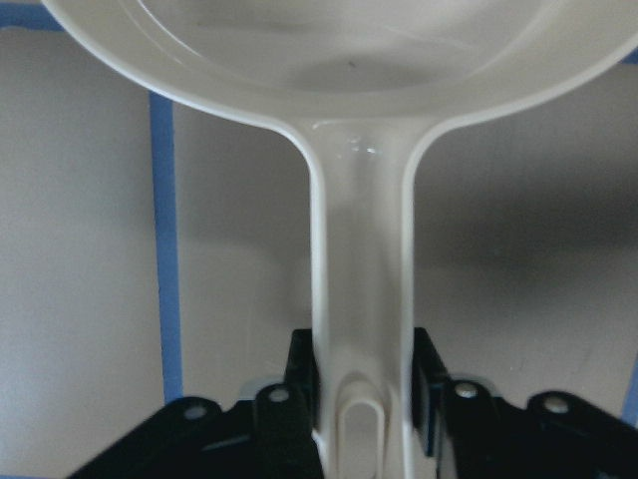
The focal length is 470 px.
Work out how far point <212, 278> is from the camera's viewpoint. Roughly is fine.

About 22cm.

Kindly provide the distance between point <212, 278> and point <403, 395>. Roughly is fine.

About 12cm.

How far into the scene is point <427, 255>, counting from the camera? Roughly is fine.

About 22cm.

which one is more distant point <439, 427> or point <425, 173>

Point <425, 173>.

depth from camera for point <489, 392>
Roughly is fine.

About 11cm.

